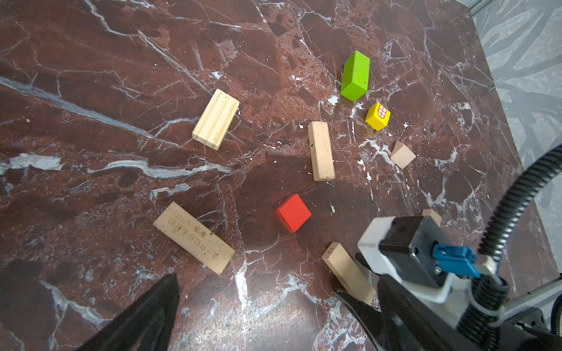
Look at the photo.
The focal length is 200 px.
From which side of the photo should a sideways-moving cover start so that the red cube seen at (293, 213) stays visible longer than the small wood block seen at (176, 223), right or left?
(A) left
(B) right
(A) left
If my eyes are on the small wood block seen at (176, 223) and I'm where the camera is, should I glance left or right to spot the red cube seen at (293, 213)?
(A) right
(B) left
(A) right
